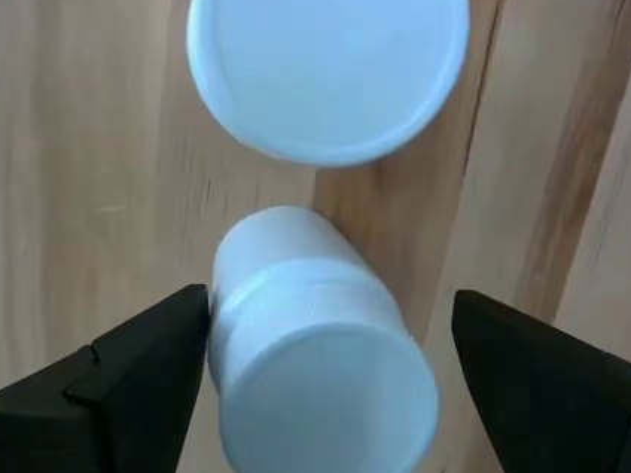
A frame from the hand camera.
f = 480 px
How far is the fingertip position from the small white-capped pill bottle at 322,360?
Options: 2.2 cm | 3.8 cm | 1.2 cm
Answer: 3.8 cm
